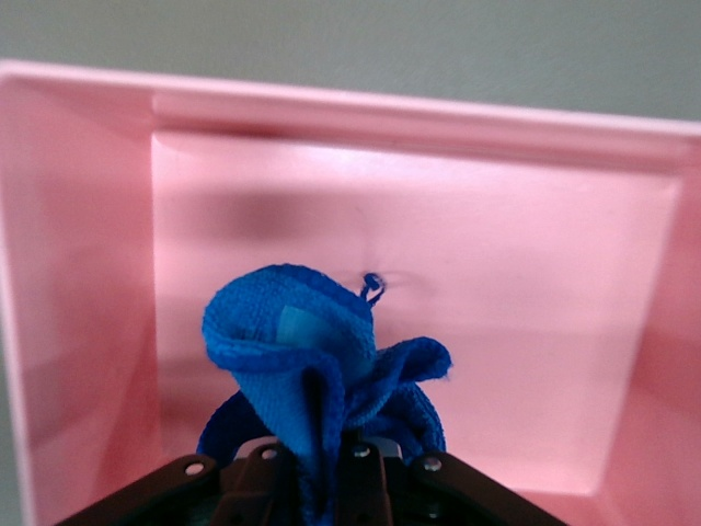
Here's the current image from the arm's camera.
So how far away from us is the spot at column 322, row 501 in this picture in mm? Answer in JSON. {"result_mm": 113}
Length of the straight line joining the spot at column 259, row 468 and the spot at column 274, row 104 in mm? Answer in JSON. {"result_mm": 138}
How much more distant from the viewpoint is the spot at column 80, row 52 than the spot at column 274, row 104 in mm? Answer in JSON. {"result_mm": 54}
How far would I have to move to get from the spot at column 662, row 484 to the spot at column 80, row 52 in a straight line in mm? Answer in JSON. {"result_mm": 404}
